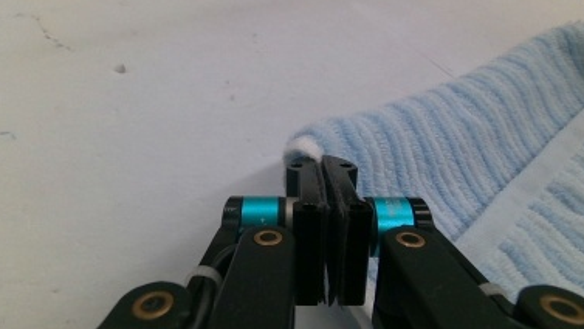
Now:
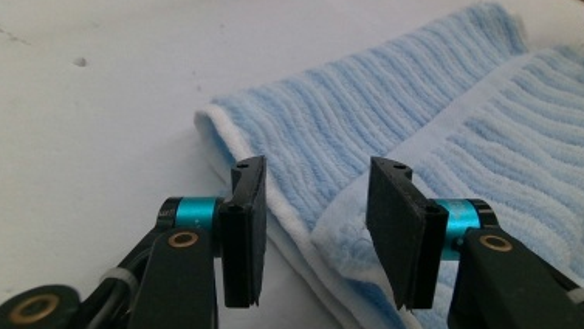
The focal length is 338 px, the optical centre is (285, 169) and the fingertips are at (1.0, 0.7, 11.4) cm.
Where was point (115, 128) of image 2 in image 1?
[153, 135]
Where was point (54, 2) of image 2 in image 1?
[96, 9]
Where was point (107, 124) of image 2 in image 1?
[146, 131]
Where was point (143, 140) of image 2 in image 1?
[180, 148]
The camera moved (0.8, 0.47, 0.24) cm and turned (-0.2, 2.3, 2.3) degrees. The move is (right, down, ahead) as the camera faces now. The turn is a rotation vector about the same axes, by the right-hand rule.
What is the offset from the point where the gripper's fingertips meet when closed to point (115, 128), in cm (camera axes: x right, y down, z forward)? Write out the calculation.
In image 1: (153, 135)
Lens distortion: small
With the camera's turn undone = (153, 135) rotated by (0.2, -2.3, -2.3) degrees = (136, 139)
Parallax in x = 136 − 115 = 21 px
Pixels from centre = 136 − 285 = -149 px
Depth = (focal length × move right − pixels from centre × move ahead) / parallax = (338 × 0.8 − (-149) × 0.24) / 21 = (270.4 − (-35.76)) / 21 = 306.16 / 21 = 14.6 cm
Right of the camera = (x − centre x) × depth / focal length = (115 − 285) × 14.6 / 338 = -7.3 cm
Down from the camera = (y − centre y) × depth / focal length = (128 − 169) × 14.6 / 338 = -1.8 cm
From the fingertips = (right, down, depth) − fingertips = (-7.3, -1.8, 14.6) − (1.0, 0.7, 11.4) = (-8.3, -2.5, 3.2) cm
Would the fingertips close on that exact spot? no
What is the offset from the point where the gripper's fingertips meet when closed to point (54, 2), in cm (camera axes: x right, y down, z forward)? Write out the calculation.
In image 1: (96, 9)
Lens distortion: small
With the camera's turn undone = (96, 9) rotated by (0.2, -2.3, -2.3) degrees = (71, 12)
Parallax in x = 71 − 54 = 17 px
Pixels from centre = 71 − 285 = -214 px
Depth = (focal length × move right − pixels from centre × move ahead) / parallax = (338 × 0.8 − (-214) × 0.24) / 17 = (270.4 − (-51.36)) / 17 = 321.76 / 17 = 18.9 cm
Right of the camera ≈ -13.1 cm
Down from the camera ≈ -9.5 cm
From the fingertips = (right, down, depth) − fingertips = (-13.1, -9.5, 18.9) − (1.0, 0.7, 11.4) = (-14.1, -10.2, 7.5) cm
Would the fingertips close on that exact spot? no
